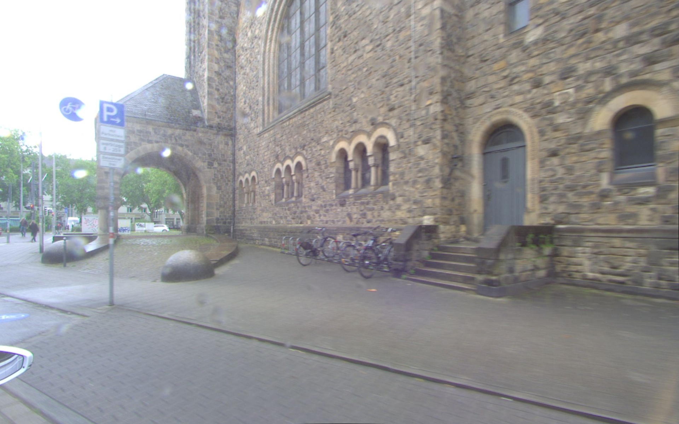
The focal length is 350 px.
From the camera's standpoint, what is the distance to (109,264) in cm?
1158

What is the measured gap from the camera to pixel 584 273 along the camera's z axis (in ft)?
22.6

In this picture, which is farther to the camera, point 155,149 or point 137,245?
point 155,149

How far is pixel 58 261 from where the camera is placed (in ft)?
39.9

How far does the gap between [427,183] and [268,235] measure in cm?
1032

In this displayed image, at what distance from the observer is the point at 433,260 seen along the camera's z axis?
27.0ft

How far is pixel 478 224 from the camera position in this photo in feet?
29.7

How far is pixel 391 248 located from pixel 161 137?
1649 centimetres

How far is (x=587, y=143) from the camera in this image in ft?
22.9

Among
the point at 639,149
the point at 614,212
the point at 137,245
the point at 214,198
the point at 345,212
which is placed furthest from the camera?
the point at 214,198

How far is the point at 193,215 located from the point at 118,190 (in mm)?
6829

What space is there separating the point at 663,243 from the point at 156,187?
74.7m

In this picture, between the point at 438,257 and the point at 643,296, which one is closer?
the point at 643,296

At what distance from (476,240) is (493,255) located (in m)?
2.95

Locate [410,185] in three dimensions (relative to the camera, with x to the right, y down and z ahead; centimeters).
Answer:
(193, -87, 952)

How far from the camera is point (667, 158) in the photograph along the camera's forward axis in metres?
5.96

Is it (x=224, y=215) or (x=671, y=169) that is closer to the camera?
(x=671, y=169)

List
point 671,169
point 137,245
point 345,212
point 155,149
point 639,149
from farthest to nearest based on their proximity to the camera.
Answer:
1. point 155,149
2. point 137,245
3. point 345,212
4. point 639,149
5. point 671,169

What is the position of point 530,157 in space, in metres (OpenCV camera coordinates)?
(4.34, -1.33, 7.90)

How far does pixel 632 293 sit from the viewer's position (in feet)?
20.6

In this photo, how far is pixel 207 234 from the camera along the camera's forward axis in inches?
820

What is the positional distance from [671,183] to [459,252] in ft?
12.5

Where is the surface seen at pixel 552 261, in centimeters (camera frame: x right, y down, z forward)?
(444, 87, 724)
